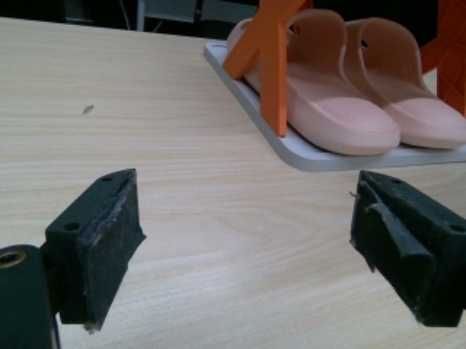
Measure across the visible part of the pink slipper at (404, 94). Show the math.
Actual size ≈ 15.2 cm
Edges: (357, 20), (438, 148)
Size in pixels = √((438 - 357)² + (148 - 20)²) = 151 px
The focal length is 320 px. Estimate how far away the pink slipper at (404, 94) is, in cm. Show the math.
Distance = focal length × actual size / size in pixels = 320 × 15.2 / 151 = 32.2 cm
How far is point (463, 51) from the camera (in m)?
0.34
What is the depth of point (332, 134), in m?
0.25
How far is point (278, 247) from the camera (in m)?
0.18
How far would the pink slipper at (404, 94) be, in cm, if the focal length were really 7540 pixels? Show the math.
Distance = focal length × actual size / size in pixels = 7540 × 15.2 / 151 = 759.0 cm
